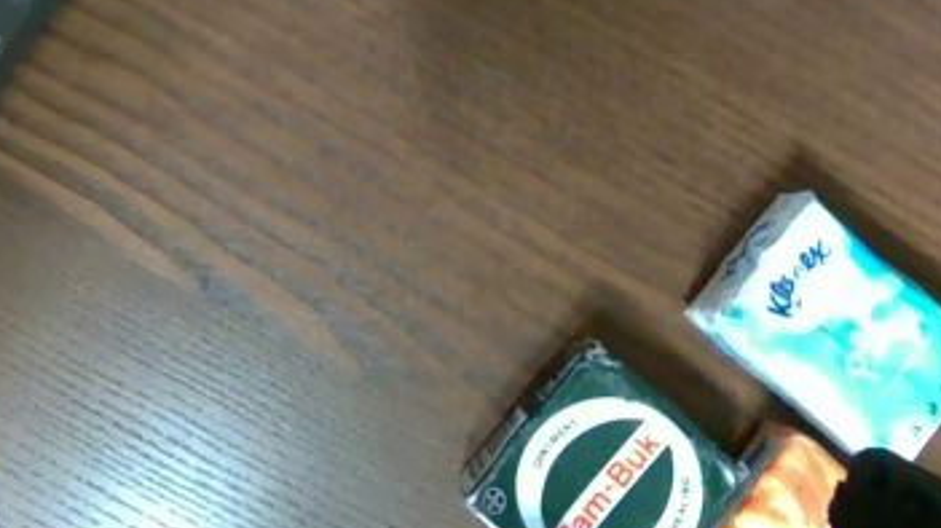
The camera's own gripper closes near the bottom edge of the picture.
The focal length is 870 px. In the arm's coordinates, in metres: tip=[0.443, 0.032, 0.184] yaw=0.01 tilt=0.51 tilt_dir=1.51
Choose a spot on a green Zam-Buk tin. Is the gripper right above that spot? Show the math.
Green Zam-Buk tin: at (599, 478)
Going straight down, the gripper lands at: (376, 327)
Gap right in the image ≈ 0.068 m
Gap up in the image ≈ -0.042 m
Image right, in the arm's axes = (cos(yaw), sin(yaw)) = (cos(0.01), sin(0.01)) = (1.000, 0.010)
Image up, in the arm's axes = (-sin(yaw), cos(yaw)) = (-0.010, 1.000)
Move = gap right × image right + gap up × image up = 0.068 × (1.000, 0.010) + (-0.042) × (-0.010, 1.000) = (0.068, -0.041) m
Target = tip + move = (0.443, 0.032) + (0.068, -0.041) = (0.511, -0.009) m
Length of the move = √(0.068² + (-0.041)²) = 0.079 m
Lined up (within 0.02 m)? 0.079 ≥ 0.02, so no
